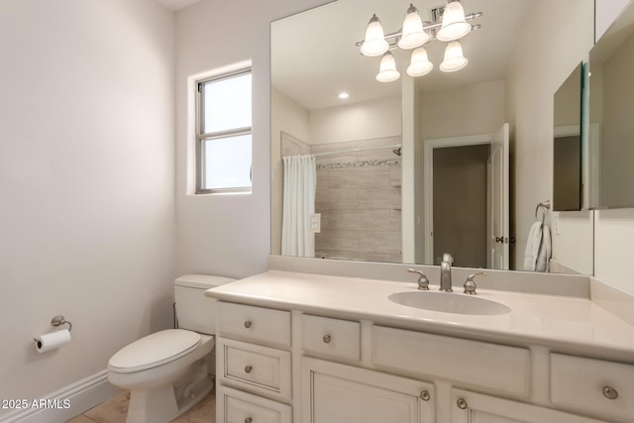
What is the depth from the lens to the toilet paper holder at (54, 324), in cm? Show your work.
Opposite edges: (33, 340), (71, 322)
Physical size across the line of sight ~ 23.0 cm
Size in pixels = sqrt((71 - 33)**2 + (340 - 322)**2) = 42 px
Focal length ~ 290 px
Depth = focal length * physical size / size in pixels = 290 * 23.0 / 42 = 158.8 cm
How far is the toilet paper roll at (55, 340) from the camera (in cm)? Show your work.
Opposite edges: (35, 346), (71, 335)
Physical size across the line of sight ~ 19.5 cm
Size in pixels = sqrt((71 - 35)**2 + (346 - 335)**2) = 38 px
Depth = focal length * physical size / size in pixels = 290 * 19.5 / 38 = 148.8 cm
